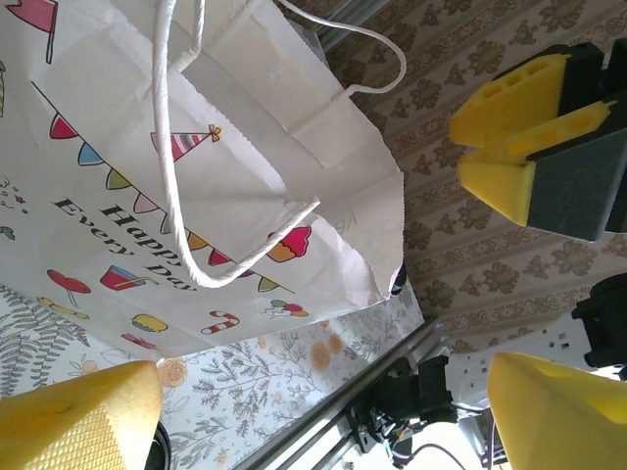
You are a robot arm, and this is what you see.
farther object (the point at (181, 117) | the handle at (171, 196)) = point at (181, 117)
